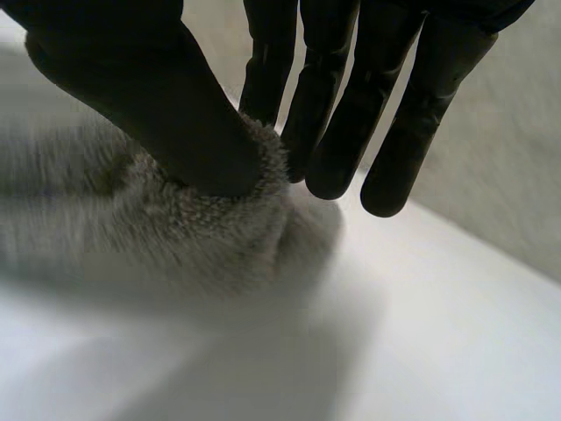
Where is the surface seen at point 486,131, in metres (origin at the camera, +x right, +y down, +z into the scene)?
(0.314, -0.115, 0.516)

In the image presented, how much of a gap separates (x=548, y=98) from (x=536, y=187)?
123 mm

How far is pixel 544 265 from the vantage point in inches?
19.81

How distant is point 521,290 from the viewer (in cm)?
45.5

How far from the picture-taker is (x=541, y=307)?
43.8cm

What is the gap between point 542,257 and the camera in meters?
0.504

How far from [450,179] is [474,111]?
0.350ft

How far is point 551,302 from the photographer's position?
1.493 ft

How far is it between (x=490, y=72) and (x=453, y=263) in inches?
11.31

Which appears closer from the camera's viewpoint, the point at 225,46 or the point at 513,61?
the point at 513,61

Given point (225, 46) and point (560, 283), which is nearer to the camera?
point (560, 283)

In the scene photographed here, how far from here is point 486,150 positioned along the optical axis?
0.520 m

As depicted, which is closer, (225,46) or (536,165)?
(536,165)

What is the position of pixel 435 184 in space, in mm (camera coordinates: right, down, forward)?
(258, -38, 563)

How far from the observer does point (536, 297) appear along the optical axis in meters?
0.452

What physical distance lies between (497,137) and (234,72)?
505 millimetres

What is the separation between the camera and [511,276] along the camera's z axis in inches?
18.80
